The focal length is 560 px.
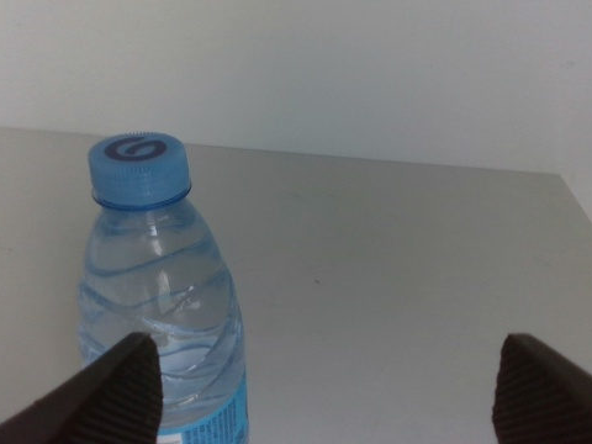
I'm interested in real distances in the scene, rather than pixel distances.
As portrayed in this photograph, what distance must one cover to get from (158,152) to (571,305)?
33.5 centimetres

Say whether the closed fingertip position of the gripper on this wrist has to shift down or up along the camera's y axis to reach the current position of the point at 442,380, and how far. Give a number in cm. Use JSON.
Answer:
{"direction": "down", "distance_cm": 6.0}

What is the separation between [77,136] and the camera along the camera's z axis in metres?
0.62

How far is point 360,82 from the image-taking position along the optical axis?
0.55 meters

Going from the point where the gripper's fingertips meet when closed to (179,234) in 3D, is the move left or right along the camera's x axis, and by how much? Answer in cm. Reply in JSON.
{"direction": "left", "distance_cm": 4.7}

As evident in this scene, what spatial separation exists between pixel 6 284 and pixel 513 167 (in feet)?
1.59

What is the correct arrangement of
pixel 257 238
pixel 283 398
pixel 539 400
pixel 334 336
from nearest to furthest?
1. pixel 539 400
2. pixel 283 398
3. pixel 334 336
4. pixel 257 238

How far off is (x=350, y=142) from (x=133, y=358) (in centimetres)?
50.5

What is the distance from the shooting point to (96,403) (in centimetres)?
8.8

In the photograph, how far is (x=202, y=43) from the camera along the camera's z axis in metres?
0.54

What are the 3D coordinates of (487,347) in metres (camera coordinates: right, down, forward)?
(0.121, 0.079, 0.353)

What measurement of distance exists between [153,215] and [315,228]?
301 millimetres

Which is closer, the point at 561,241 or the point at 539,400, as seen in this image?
the point at 539,400

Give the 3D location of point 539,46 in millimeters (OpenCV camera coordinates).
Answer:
(225, -163, 520)

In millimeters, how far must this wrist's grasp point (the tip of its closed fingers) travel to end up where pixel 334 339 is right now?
238

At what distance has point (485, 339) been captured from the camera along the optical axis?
0.36 meters

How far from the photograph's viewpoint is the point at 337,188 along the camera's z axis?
0.54 metres

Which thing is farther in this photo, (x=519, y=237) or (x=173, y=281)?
(x=519, y=237)

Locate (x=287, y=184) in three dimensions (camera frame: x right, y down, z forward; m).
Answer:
(-0.008, -0.037, 0.544)

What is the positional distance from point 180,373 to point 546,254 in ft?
1.16

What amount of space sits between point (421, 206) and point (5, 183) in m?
0.38

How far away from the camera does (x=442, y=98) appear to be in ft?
1.82

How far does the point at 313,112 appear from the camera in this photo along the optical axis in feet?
1.88

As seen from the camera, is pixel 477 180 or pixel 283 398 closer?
pixel 283 398

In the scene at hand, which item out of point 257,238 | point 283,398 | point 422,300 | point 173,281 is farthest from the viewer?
point 257,238

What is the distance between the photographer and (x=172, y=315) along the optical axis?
7.65 inches

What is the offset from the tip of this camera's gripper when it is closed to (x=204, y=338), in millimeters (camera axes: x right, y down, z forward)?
(-41, 10, 85)
